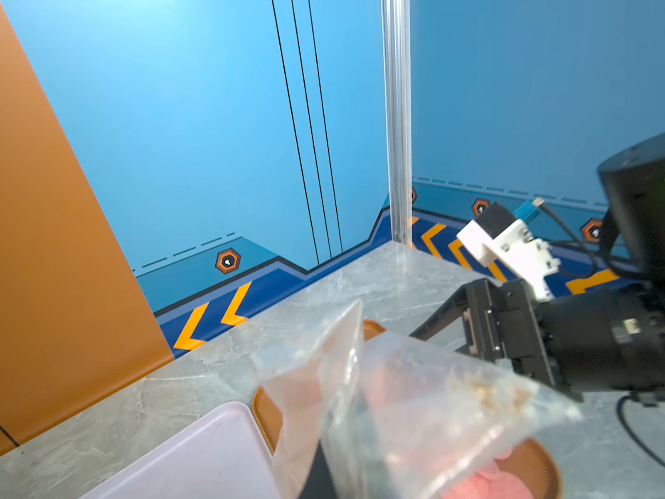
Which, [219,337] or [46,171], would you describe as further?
[219,337]

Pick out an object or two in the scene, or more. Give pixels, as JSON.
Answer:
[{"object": "bag", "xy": [414, 410]}]

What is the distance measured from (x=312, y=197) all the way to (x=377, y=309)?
25.9cm

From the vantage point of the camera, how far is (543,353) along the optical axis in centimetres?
15.6

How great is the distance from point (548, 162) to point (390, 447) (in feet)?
1.855

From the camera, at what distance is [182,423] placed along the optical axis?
1.278 ft

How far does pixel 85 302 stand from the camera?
426mm

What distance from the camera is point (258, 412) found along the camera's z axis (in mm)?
377

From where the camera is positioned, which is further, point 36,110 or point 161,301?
point 161,301

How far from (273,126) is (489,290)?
1.514ft

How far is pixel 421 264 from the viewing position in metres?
0.630

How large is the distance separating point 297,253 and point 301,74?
0.329 m

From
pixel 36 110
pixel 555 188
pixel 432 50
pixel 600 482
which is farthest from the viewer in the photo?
pixel 432 50

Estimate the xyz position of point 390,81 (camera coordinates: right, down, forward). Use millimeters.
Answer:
(134, -357, 622)

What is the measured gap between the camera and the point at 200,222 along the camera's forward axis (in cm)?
48.8

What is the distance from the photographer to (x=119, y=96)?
1.272 ft

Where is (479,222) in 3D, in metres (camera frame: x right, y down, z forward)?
(0.128, -0.022, 0.235)

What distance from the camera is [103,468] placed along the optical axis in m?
0.356
